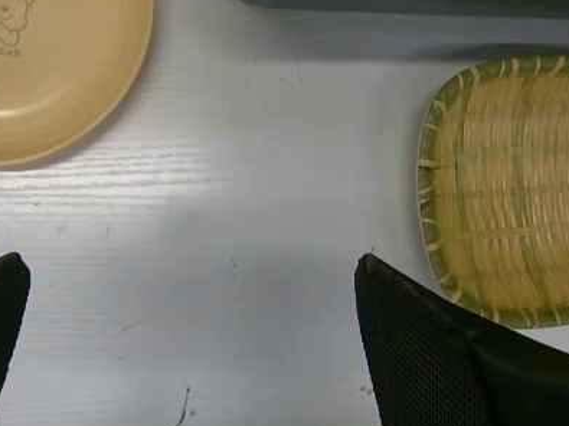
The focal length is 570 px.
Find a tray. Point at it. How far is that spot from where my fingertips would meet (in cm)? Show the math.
Where the fingertips would meet: pixel (187, 261), depth ≈ 14.9 cm
Tray: pixel (549, 195), depth ≈ 36.8 cm
Forward = object depth − fingertip depth = 36.8 − 14.9 = 21.9 cm
Right of the fingertips ≈ 22.9 cm
Down from the fingertips ≈ -1.9 cm
Straight-line distance = √(forward² + right² + down²) = √(21.9² + 22.9² + (-1.9)²) = 31.7 cm
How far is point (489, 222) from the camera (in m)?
0.365
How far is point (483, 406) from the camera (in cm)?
7.8
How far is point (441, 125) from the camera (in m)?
0.345
